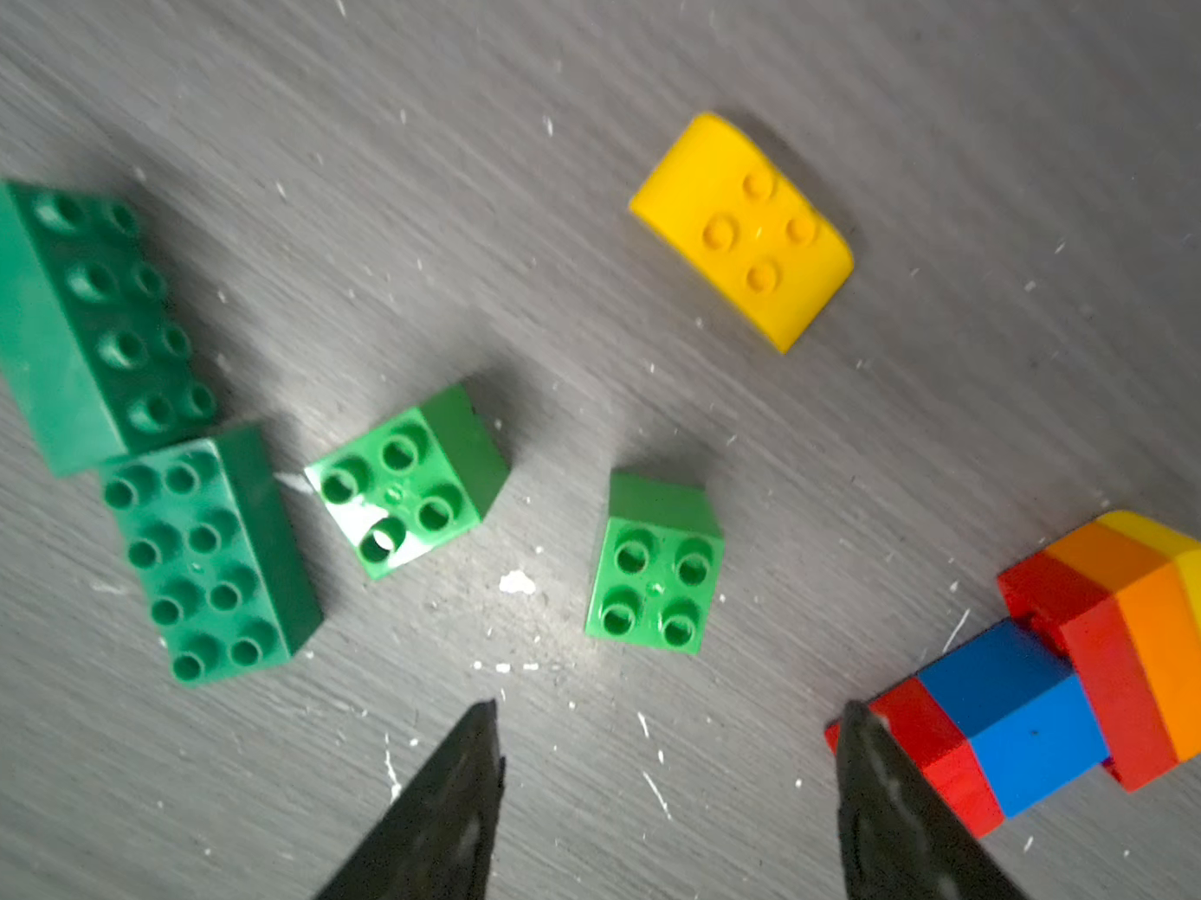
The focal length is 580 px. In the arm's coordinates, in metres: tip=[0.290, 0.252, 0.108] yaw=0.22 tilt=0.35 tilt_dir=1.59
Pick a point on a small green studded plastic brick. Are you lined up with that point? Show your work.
Small green studded plastic brick: pixel (665, 549)
Going straight down, the gripper lands at: (669, 580)
Error right in the image ≈ -0.001 m
Error up in the image ≈ 0.007 m
Image right, in the arm's axes = (cos(yaw), sin(yaw)) = (cos(0.22), sin(0.22)) = (0.976, 0.218)
Image up, in the arm's axes = (-sin(yaw), cos(yaw)) = (-0.218, 0.976)
Move = error right × image right + error up × image up = -0.001 × (0.976, 0.218) + 0.007 × (-0.218, 0.976) = (-0.003, 0.007) m
New position = tip + move = (0.290, 0.252) + (-0.003, 0.007) = (0.287, 0.259) m
Length of the move = √((-0.003)² + 0.007²) = 0.008 m
Lined up (within 0.02 m)? 0.008 < 0.02, so yes
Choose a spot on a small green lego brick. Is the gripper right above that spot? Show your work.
Small green lego brick: pixel (410, 485)
Going straight down, the gripper lands at: (669, 580)
Error right in the image ≈ -0.066 m
Error up in the image ≈ 0.023 m
Image right, in the arm's axes = (cos(yaw), sin(yaw)) = (cos(0.22), sin(0.22)) = (0.976, 0.218)
Image up, in the arm's axes = (-sin(yaw), cos(yaw)) = (-0.218, 0.976)
Move = error right × image right + error up × image up = -0.066 × (0.976, 0.218) + 0.023 × (-0.218, 0.976) = (-0.069, 0.008) m
New position = tip + move = (0.290, 0.252) + (-0.069, 0.008) = (0.221, 0.260) m
Length of the move = √((-0.069)² + 0.008²) = 0.069 m
Lined up (within 0.02 m)? 0.069 ≥ 0.02, so no
